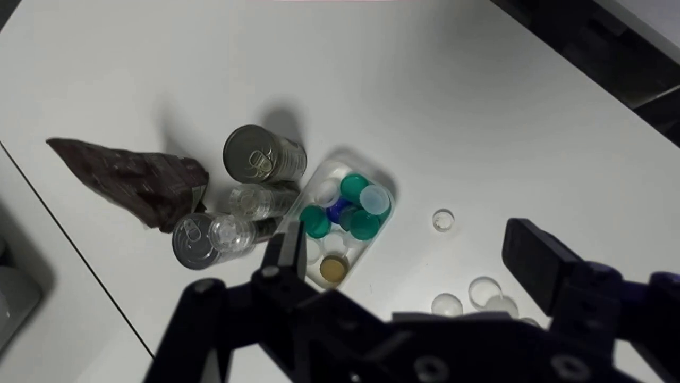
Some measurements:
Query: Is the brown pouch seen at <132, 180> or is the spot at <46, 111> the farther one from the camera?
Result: The spot at <46, 111>
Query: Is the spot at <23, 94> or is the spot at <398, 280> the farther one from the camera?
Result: The spot at <23, 94>
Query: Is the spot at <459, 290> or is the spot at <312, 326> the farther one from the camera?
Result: The spot at <459, 290>
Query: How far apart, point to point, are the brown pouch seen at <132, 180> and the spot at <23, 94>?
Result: 44.1 cm
